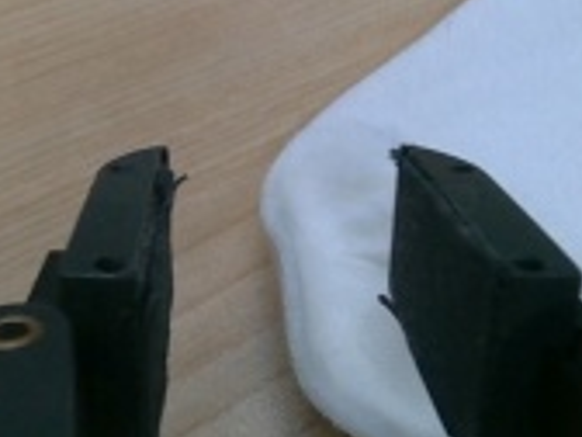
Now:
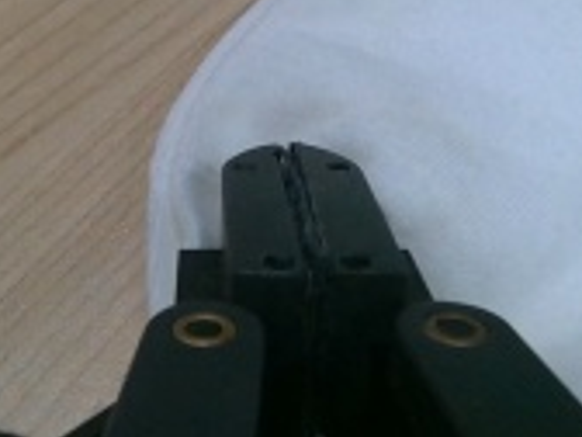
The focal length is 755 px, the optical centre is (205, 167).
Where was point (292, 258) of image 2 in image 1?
on the gripper
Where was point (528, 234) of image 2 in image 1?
out of view
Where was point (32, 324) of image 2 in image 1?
out of view
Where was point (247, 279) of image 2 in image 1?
on the gripper
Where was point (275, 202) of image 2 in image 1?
on the gripper
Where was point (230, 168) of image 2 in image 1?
on the gripper
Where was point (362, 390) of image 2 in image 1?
on the gripper
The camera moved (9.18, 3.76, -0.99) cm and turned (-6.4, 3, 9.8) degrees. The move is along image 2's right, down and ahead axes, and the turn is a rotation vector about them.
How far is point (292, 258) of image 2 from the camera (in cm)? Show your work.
In image 1: it moves with the camera, so can't triangulate
Depth by eye ~ 7.9 cm
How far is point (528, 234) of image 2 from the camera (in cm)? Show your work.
In image 1: out of view, so can't triangulate
Depth by eye ~ 9.5 cm
